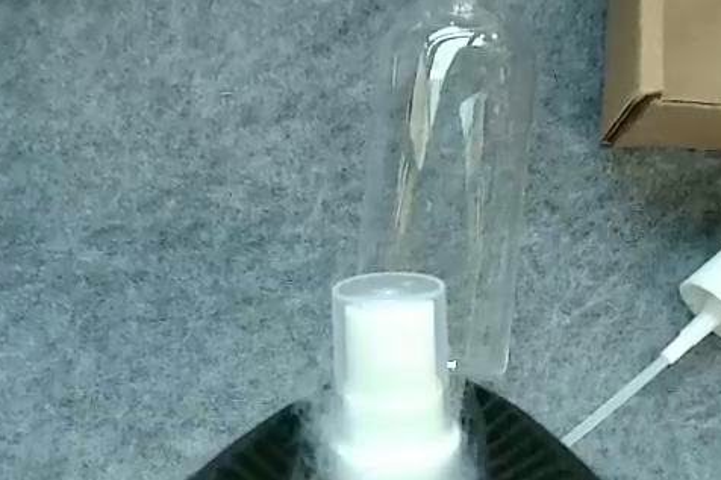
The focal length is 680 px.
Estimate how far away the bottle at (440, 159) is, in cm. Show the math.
Real size ≈ 4.6 cm
Edges: (368, 153), (525, 167)
Size in pixels = √((525 − 368)² + (167 − 153)²) = 158 px
Distance = focal length × real size ÷ size in pixels = 680 × 4.6 ÷ 158 = 19.8 cm
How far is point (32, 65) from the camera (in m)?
0.214
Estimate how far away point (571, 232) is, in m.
0.197
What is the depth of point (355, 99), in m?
0.203
